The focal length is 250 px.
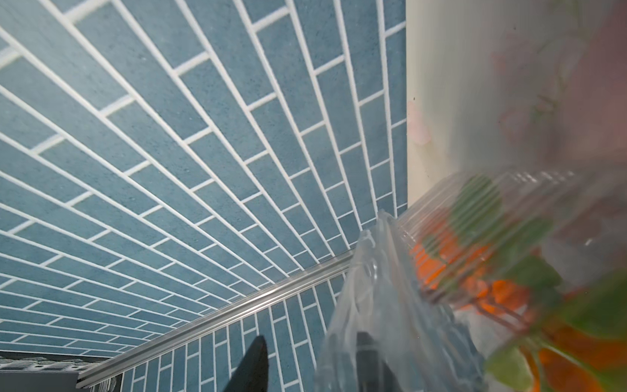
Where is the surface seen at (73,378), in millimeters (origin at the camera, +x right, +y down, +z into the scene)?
(-634, 449, 637)

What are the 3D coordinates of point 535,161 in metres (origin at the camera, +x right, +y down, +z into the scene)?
(0.134, -0.019, 0.158)

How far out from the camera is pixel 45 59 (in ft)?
0.64

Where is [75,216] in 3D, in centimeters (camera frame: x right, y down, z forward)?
(-30.1, 2.4, 30.8)

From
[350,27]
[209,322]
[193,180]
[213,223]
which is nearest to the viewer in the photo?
[350,27]

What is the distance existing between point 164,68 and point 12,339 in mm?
613

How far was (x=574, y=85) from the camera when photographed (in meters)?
0.12

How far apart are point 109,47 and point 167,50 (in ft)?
0.14

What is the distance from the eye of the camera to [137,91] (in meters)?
0.23

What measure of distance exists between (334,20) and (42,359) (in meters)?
0.86

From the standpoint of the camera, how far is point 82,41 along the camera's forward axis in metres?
0.20

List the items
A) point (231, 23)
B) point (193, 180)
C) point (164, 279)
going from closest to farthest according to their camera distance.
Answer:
point (231, 23) < point (193, 180) < point (164, 279)

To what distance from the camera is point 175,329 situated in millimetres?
632

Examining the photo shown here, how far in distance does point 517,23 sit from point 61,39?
305 millimetres

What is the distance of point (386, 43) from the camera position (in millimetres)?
272

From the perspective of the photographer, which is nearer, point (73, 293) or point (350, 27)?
point (350, 27)

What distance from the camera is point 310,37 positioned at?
0.805 feet

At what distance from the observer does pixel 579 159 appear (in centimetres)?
13.2

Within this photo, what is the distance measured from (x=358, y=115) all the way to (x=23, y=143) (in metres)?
0.35

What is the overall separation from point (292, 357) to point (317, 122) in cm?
47.9

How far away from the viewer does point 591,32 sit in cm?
10.8

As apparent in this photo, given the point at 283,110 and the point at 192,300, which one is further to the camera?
the point at 192,300

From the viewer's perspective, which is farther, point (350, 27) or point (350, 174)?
point (350, 174)
